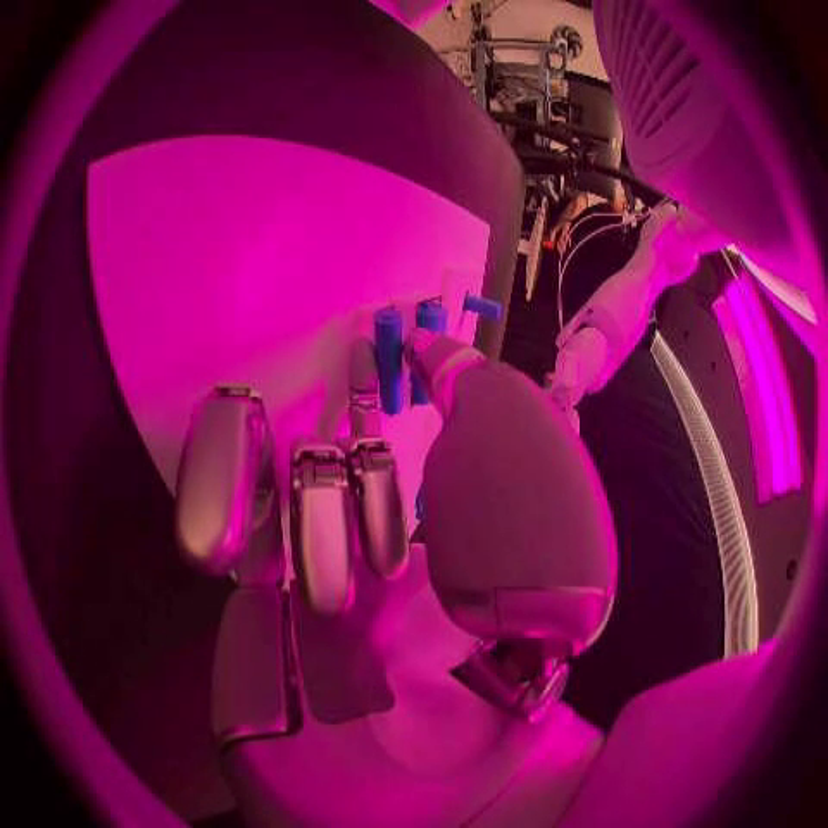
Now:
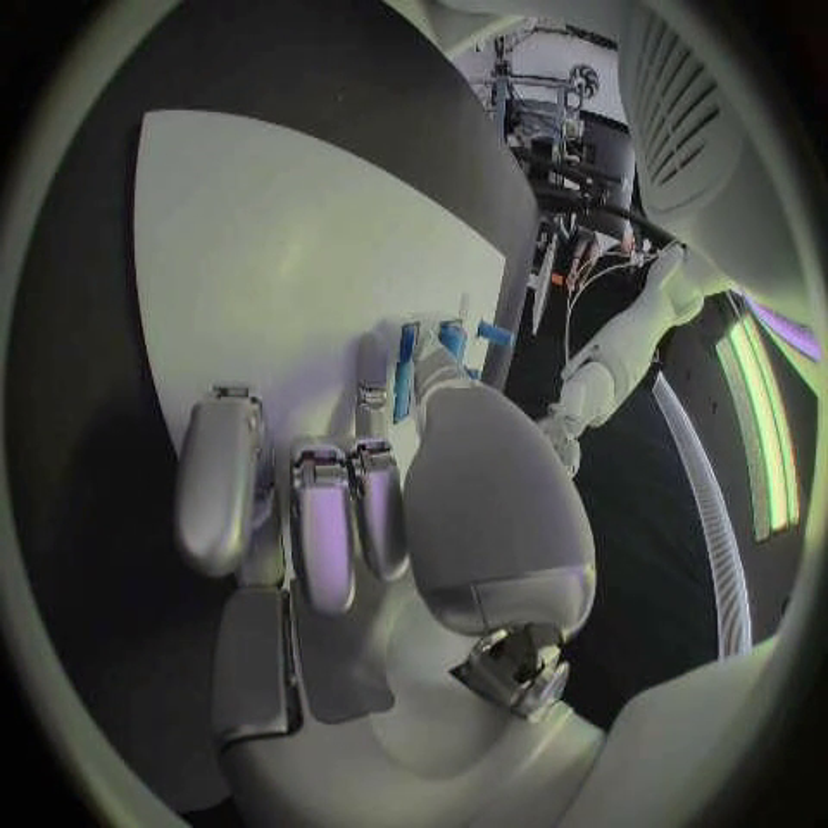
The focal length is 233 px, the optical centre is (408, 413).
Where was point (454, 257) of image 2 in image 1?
[436, 236]
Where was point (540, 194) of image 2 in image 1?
[526, 157]
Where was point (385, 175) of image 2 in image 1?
[356, 164]
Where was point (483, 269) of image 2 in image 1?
[467, 243]
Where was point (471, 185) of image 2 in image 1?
[450, 160]
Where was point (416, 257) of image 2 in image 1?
[396, 242]
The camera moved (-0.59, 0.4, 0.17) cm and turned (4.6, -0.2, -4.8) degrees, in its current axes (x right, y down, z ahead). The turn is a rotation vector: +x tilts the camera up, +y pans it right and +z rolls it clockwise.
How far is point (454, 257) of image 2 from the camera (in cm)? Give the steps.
Match in image 1: (436, 236)
Lens distortion: too large to triangulate
Estimated depth: about 18.2 cm
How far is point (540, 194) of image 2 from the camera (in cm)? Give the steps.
Match in image 1: (526, 157)
Lens distortion: too large to triangulate
Estimated depth: about 44.1 cm
